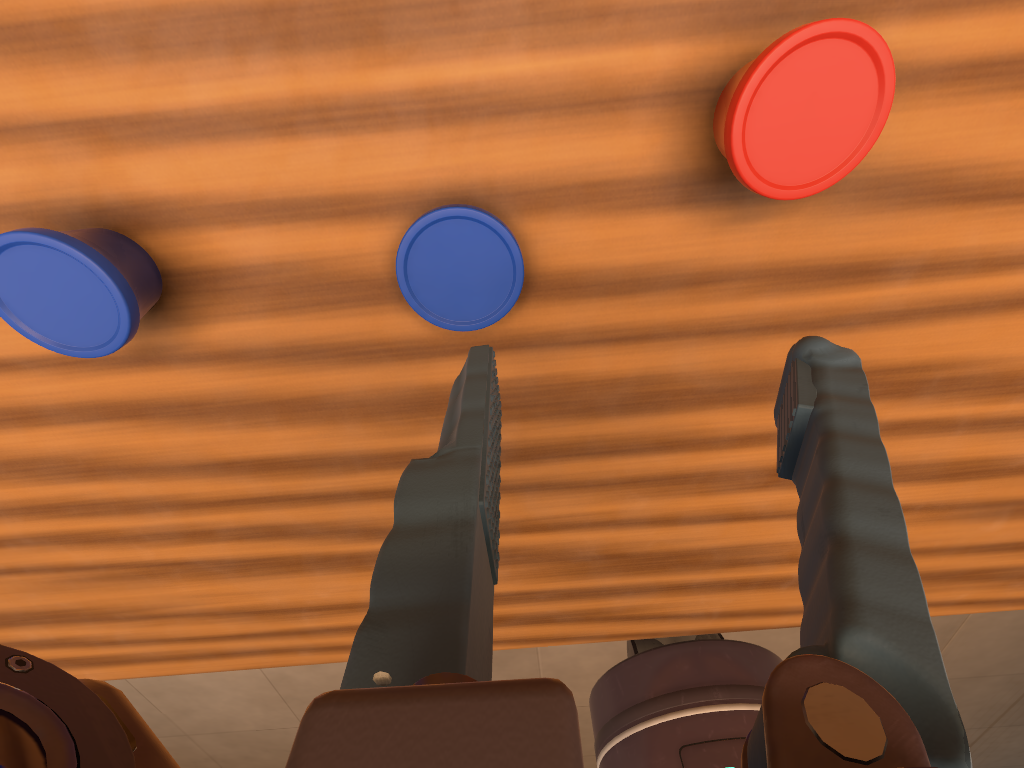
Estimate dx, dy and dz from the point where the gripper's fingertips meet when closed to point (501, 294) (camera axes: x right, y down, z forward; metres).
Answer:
(-0.001, -0.056, 0.096)

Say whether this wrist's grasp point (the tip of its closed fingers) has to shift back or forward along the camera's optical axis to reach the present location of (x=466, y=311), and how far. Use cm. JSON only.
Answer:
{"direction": "forward", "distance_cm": 10.2}

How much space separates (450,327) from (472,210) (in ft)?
0.25

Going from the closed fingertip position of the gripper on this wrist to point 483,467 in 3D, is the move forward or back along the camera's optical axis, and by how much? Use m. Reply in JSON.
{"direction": "back", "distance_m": 0.074}

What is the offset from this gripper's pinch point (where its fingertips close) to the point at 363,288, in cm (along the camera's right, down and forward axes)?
(-9.3, -6.2, 10.5)

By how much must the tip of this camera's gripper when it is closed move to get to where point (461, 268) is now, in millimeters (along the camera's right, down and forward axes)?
(-26, -70, 86)

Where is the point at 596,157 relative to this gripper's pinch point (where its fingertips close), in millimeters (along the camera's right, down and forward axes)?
(55, -130, 67)

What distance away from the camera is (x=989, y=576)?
501 mm

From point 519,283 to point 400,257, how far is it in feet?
0.25

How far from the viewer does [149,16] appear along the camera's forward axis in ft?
0.76

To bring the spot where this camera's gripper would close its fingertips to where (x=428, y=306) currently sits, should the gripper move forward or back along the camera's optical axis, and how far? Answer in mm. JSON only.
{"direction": "forward", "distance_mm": 99}

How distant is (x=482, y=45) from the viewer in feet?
0.79

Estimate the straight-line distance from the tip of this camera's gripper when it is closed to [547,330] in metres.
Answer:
0.13

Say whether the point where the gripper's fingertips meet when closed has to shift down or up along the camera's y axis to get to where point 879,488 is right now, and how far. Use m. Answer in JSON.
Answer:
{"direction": "down", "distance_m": 0.027}

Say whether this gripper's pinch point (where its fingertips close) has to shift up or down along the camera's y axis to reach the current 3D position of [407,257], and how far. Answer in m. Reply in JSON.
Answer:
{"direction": "up", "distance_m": 0.076}

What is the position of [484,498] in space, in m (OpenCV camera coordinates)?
(-0.007, 0.030, 0.121)

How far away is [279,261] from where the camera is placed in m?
0.30

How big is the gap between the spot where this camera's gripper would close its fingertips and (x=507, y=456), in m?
0.20

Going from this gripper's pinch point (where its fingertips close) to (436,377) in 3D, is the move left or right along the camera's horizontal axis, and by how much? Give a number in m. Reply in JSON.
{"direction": "left", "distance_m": 0.051}

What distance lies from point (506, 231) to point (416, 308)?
3.01 inches
